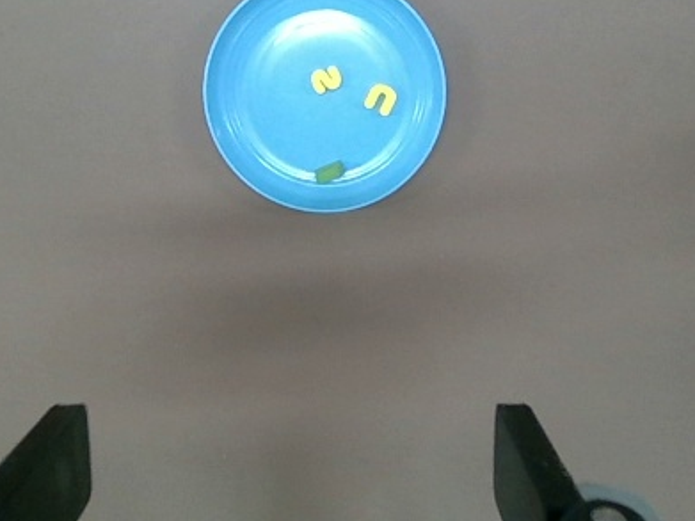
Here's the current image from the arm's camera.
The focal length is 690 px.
Q: If I want the fingers aimed exactly at the blue plate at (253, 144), how do I shift them without going forward? Use centimetres.
A: left: 6.2 and up: 3.7
Q: Let me know the depth of the blue plate. Use centimetres. Number only.
A: 58.3
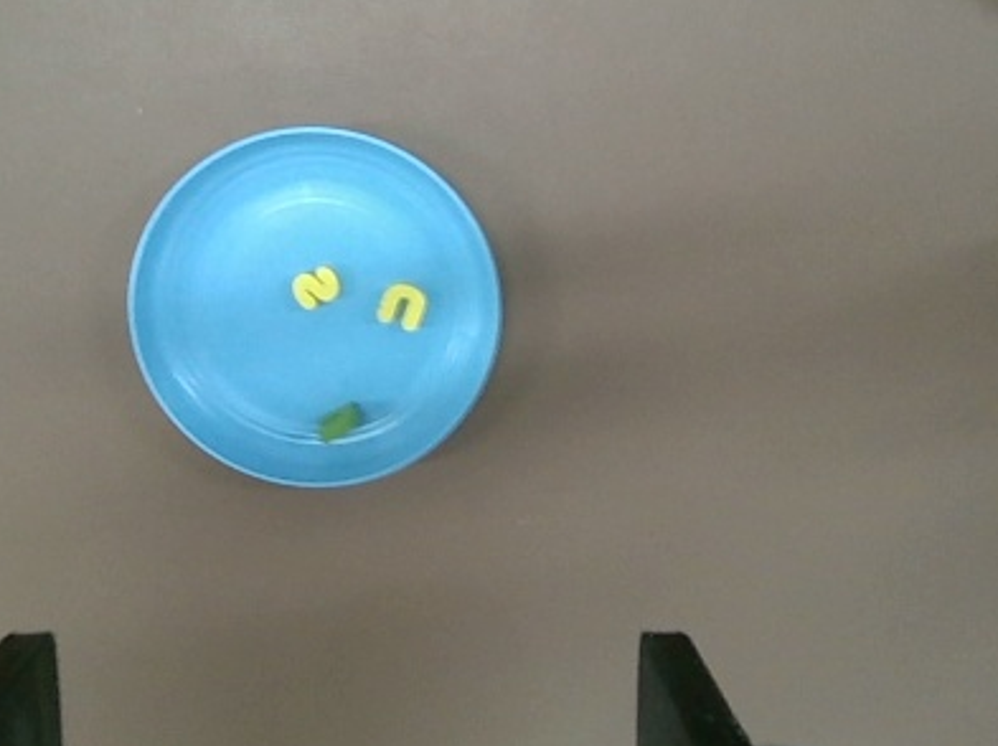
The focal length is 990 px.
Q: Let me know the depth of the blue plate at (219, 389). Use centimetres. Number only.
A: 54.8
